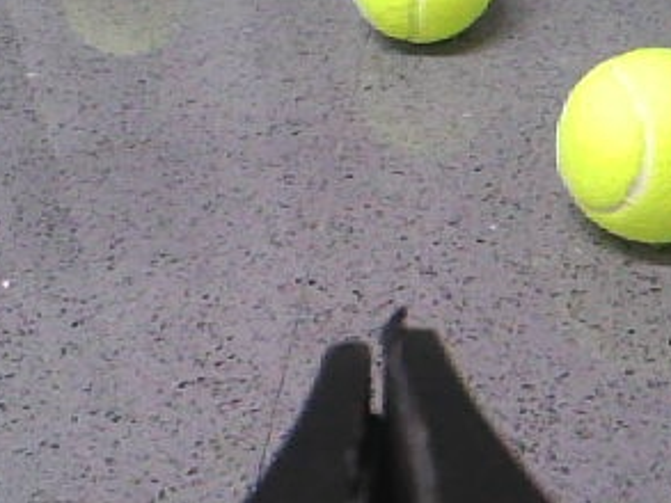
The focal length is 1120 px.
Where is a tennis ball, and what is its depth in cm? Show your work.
Location: (658, 140)
Endpoints: (659, 49), (659, 243)
Size in the image = 243 − 49 = 194 px
Physical size ≈ 6.5 cm
Distance = focal length × physical size ÷ size in the image = 1120 × 6.5 ÷ 194 = 37.5 cm
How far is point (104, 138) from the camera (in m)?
0.47
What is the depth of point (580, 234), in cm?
40.0
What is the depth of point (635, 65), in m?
0.38
